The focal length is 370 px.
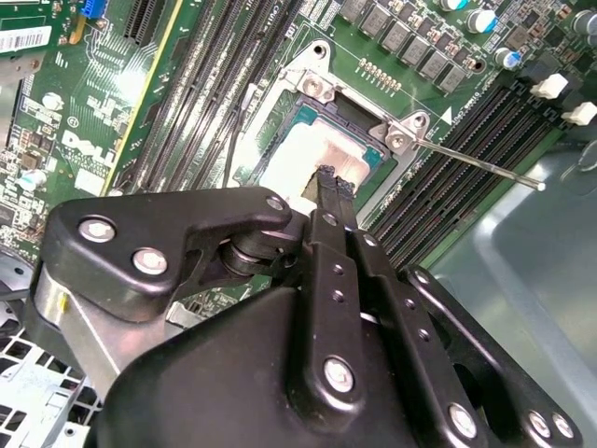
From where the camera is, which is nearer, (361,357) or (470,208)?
(361,357)

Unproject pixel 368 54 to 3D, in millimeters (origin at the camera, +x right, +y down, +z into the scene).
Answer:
(31, -71, 157)

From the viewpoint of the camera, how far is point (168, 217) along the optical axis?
0.272 ft

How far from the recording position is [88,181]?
0.190 meters

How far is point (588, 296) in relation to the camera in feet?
0.445

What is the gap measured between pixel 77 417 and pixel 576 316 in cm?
27.2

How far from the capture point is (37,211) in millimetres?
201

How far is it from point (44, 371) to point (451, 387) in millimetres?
266

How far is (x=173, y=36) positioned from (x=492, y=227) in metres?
0.174

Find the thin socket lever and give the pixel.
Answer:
(492, 168)

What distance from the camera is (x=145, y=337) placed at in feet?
0.223

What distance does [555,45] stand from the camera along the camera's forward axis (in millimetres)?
154

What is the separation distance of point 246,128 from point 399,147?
0.072 meters

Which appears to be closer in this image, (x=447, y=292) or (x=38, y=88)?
(x=447, y=292)

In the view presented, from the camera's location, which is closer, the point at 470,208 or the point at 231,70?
the point at 231,70

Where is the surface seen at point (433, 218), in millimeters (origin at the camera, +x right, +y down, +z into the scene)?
(72, -2, 195)

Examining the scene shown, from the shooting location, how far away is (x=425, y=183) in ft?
0.611

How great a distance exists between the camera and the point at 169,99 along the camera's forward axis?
16.4 centimetres
